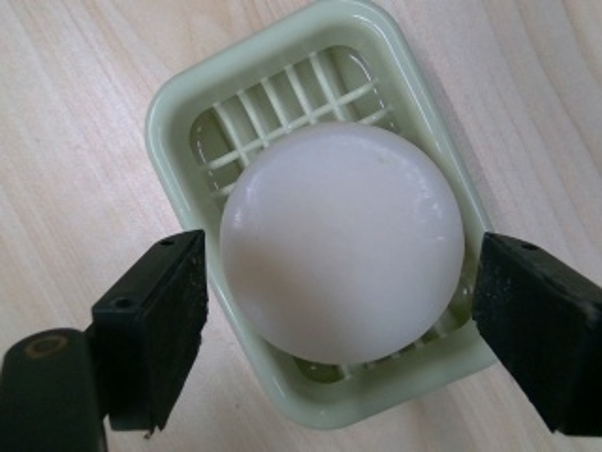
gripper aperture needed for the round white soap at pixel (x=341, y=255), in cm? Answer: about 6.2 centimeters
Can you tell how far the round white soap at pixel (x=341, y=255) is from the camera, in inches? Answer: about 4.0 inches
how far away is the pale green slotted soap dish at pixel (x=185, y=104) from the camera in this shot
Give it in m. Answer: about 0.122 meters
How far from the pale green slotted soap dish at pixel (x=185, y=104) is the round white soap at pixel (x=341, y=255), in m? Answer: about 0.065 meters
